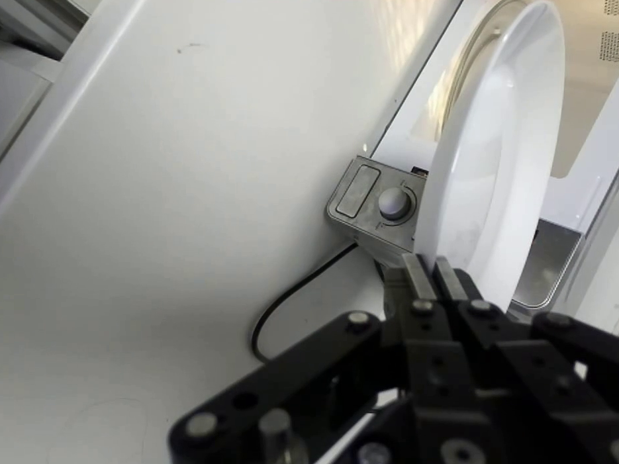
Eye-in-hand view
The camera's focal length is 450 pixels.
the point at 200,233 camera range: 40 cm.
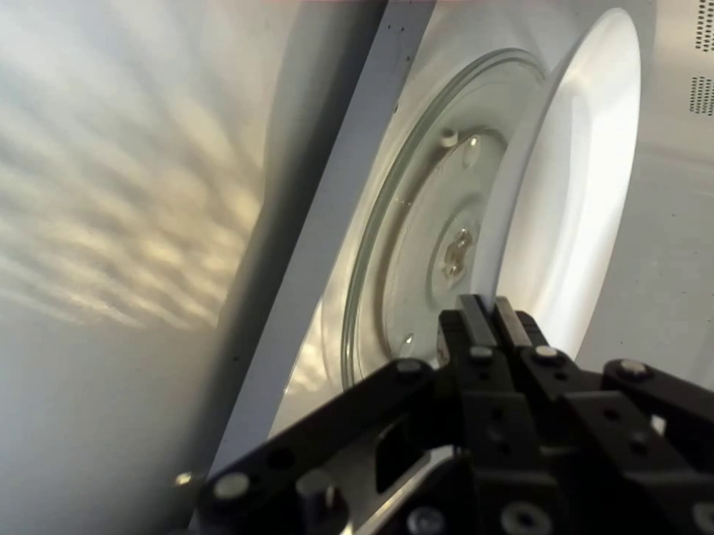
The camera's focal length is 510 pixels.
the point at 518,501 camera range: 7 cm.
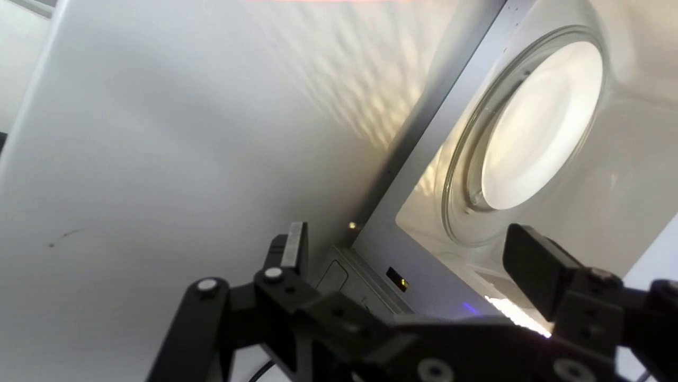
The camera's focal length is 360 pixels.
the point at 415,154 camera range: 37 cm.
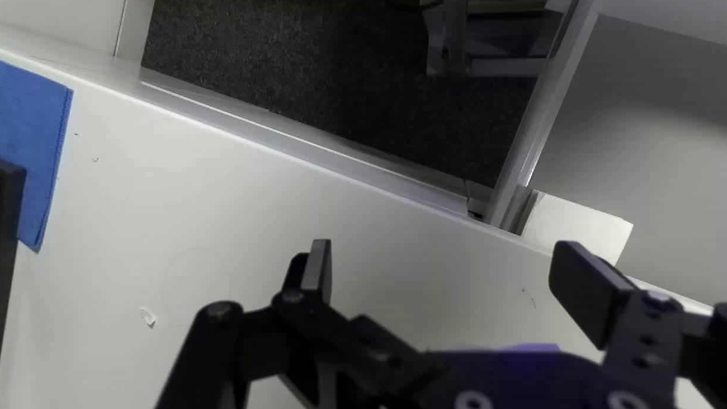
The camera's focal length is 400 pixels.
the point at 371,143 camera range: 129 cm.
